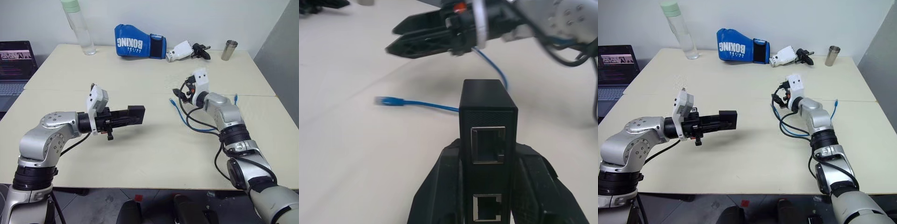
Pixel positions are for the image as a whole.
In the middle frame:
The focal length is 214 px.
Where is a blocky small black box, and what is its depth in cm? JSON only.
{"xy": [488, 134], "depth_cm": 7.6}
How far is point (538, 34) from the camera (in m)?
0.239
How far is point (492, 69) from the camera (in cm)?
41.4
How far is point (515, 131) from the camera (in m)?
0.076
